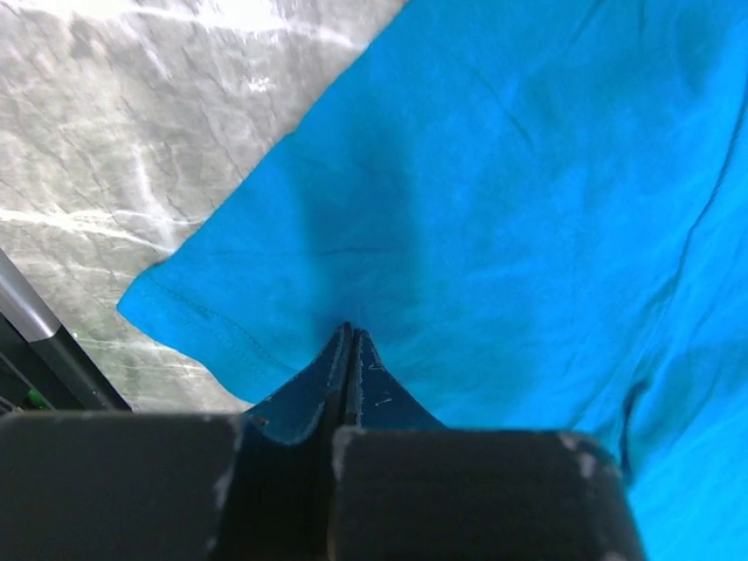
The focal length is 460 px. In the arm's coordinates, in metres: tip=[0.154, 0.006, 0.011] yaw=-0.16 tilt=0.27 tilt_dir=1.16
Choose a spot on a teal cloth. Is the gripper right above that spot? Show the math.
Teal cloth: pixel (491, 198)
Spot straight below the gripper: (353, 325)
Gap right in the picture ≈ 0.039 m
Gap up in the picture ≈ 0.047 m
Picture right, in the arm's axes = (cos(yaw), sin(yaw)) = (cos(-0.16), sin(-0.16)) = (0.987, -0.159)
Picture up, in the arm's axes = (-sin(yaw), cos(yaw)) = (0.159, 0.987)
Move = gap right × picture right + gap up × picture up = 0.039 × (0.987, -0.159) + 0.047 × (0.159, 0.987) = (0.046, 0.040) m
New position = tip + move = (0.154, 0.006) + (0.046, 0.040) = (0.200, 0.046) m
Distance to move = √(0.046² + 0.040²) = 0.061 m
Lined up (within 0.02 m)? 0.061 ≥ 0.02, so no
